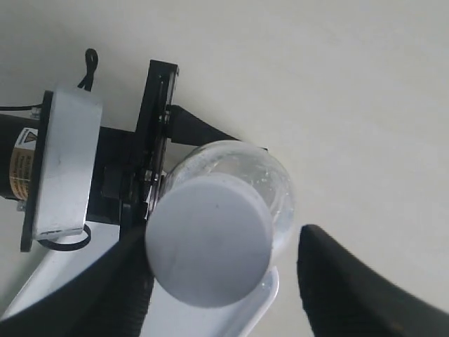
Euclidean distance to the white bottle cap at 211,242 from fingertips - 20 millimetres
